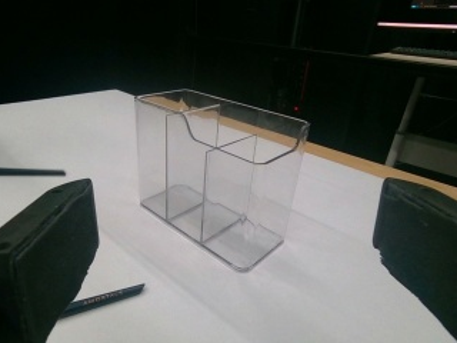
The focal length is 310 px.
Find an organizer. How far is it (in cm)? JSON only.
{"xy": [237, 206], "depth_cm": 20.3}
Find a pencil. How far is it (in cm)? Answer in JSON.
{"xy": [92, 303], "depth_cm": 18.7}
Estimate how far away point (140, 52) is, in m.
1.43
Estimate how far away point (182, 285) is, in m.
0.21
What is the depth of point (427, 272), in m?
0.07
